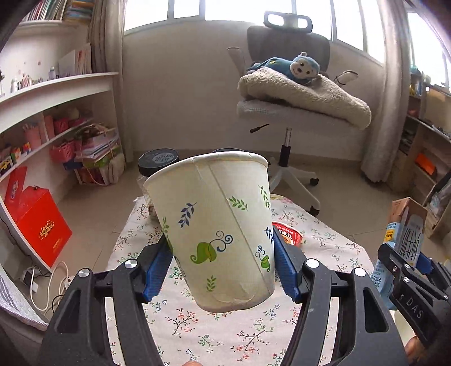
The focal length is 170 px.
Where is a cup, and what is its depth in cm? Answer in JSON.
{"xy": [217, 230], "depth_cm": 7.7}
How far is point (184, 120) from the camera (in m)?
1.153
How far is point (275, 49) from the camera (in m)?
0.743
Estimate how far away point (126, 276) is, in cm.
6.3
